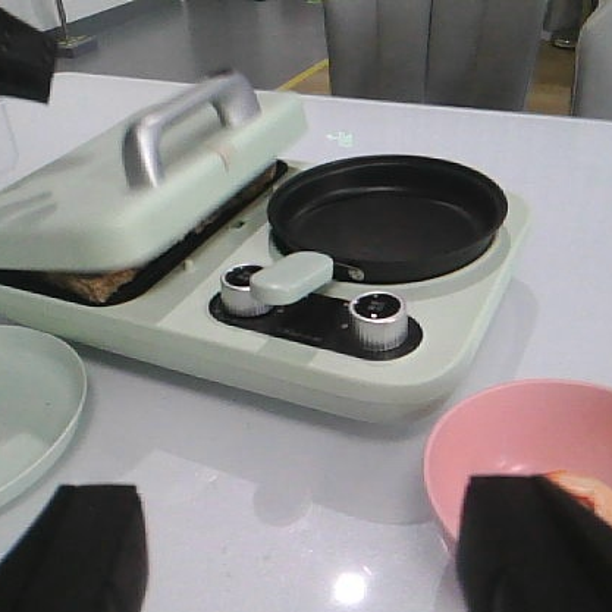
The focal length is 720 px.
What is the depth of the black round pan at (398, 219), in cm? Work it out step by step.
Physical size ~ 15.6 cm
Opposite edges: (269, 219), (504, 219)
Apparent size = 504 - 269 = 235 px
Distance from the camera = focal length * physical size / apparent size = 720 * 15.6 / 235 = 47.8 cm
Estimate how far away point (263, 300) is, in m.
0.386
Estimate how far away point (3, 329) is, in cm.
51.3
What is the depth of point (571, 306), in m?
0.523
